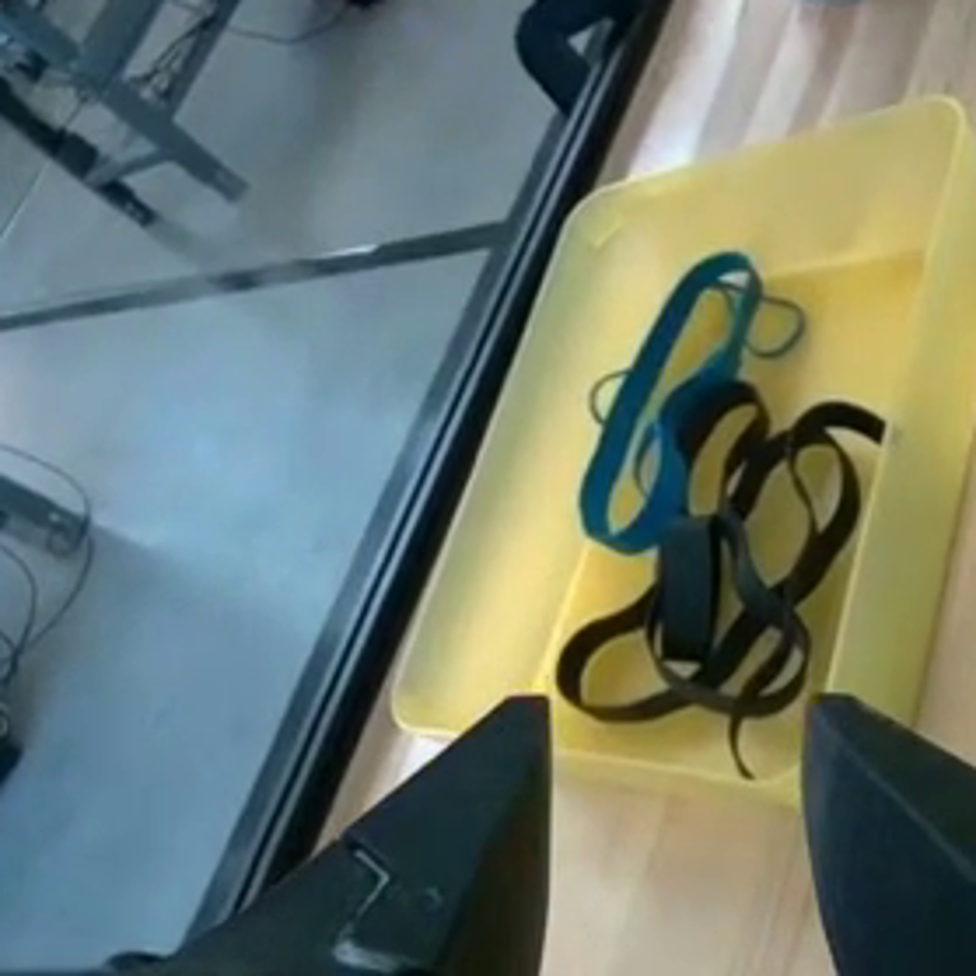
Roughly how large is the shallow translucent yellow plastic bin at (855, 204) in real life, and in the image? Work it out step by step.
Real span ≈ 25.5 cm
Opposite edges: (639, 774), (778, 146)
Span in pixels = √((778 - 639)² + (774 - 146)²) = 643 px
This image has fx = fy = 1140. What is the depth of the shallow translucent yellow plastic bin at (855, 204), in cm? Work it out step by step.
Depth = focal length × real span / span in pixels = 1140 × 25.5 / 643 = 45.2 cm
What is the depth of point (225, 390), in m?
3.066
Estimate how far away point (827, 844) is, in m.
0.096
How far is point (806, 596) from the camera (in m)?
0.409
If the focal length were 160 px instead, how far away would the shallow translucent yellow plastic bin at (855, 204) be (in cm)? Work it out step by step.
Depth = focal length × real span / span in pixels = 160 × 25.5 / 643 = 6.3 cm
